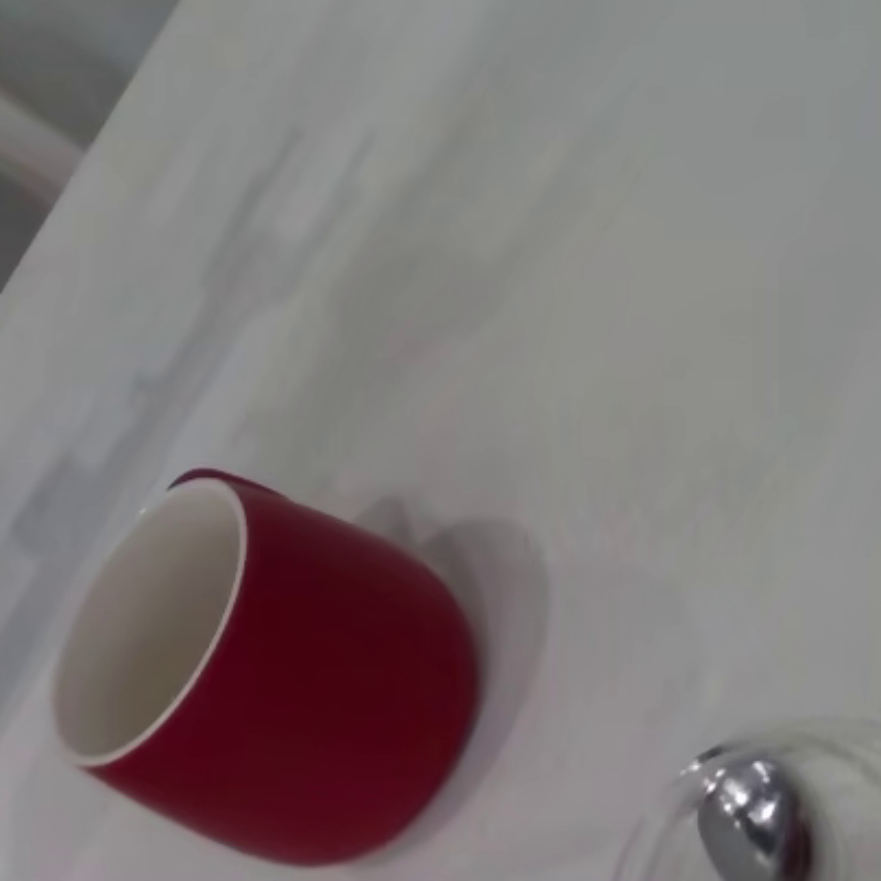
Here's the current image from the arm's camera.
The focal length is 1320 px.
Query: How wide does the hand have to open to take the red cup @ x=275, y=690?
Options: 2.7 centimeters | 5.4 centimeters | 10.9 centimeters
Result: 10.9 centimeters
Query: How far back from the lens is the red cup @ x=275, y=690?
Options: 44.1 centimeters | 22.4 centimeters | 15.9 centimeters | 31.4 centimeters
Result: 31.4 centimeters
